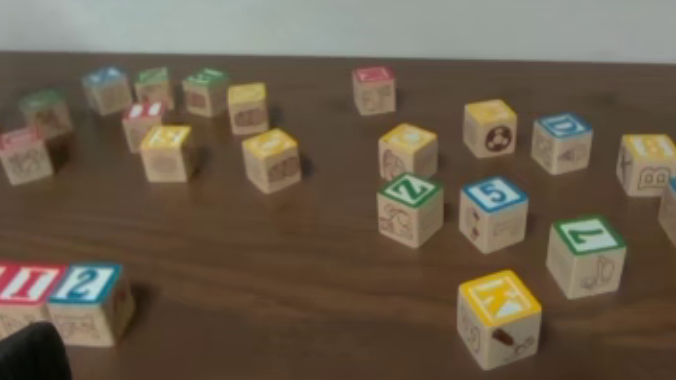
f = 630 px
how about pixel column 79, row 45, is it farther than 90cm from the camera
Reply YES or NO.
NO

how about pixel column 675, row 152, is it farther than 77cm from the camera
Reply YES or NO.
NO

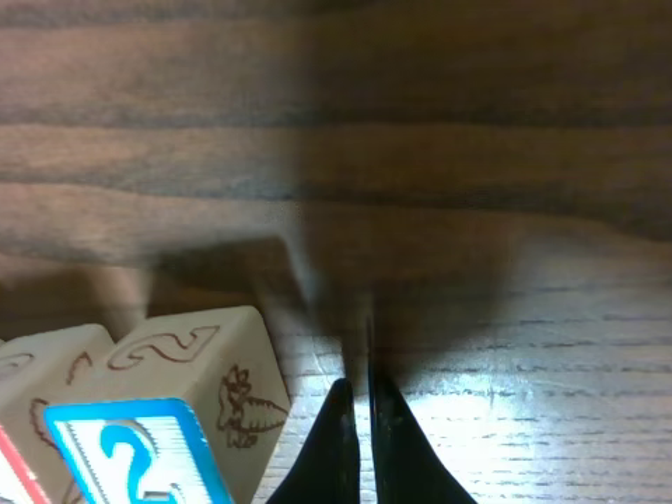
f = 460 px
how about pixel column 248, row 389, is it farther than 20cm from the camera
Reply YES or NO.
NO

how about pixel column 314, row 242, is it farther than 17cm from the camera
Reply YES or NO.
NO

